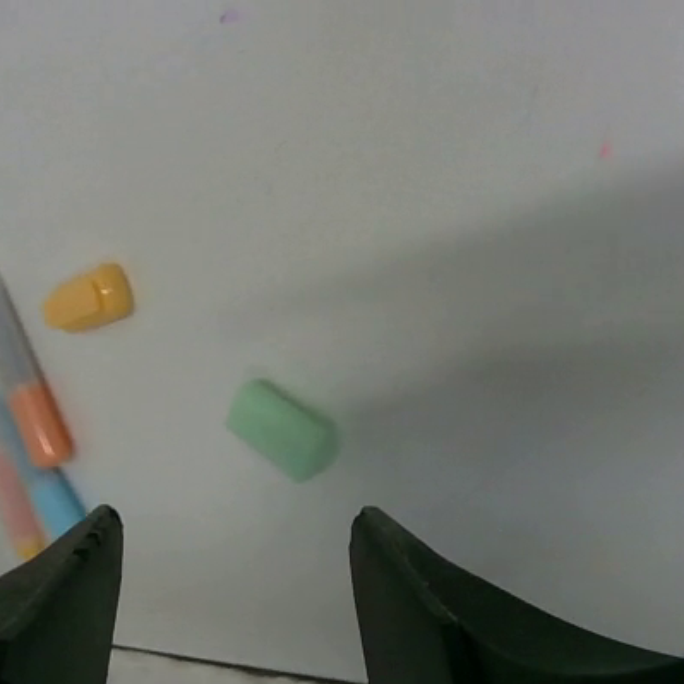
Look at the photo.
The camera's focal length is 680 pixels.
Input: Measuring horizontal pixel position from the image's left edge, is the green eraser at x=288, y=432 farther from that edge than the orange eraser at x=96, y=299?
Output: yes
Input: Putting the green eraser at x=288, y=432 and the orange eraser at x=96, y=299 in a lunchbox without changing their sideways order in the image, on which side does the orange eraser at x=96, y=299 end up: right or left?
Output: left
